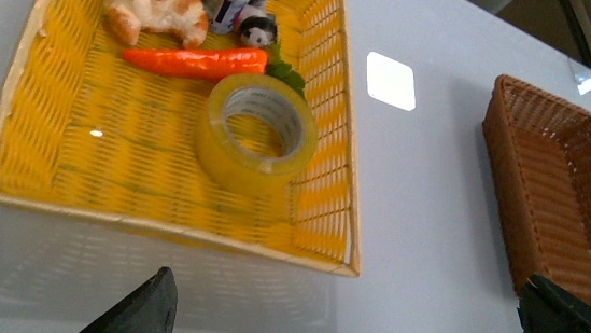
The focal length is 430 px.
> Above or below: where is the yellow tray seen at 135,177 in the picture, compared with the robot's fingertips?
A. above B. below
A
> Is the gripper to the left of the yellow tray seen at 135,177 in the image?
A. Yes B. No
B
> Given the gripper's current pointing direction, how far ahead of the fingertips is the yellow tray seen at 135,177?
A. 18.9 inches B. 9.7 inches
B
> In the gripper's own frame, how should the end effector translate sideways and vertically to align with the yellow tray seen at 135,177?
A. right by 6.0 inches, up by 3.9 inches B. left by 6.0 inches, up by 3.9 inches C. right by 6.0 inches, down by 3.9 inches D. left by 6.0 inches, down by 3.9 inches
D
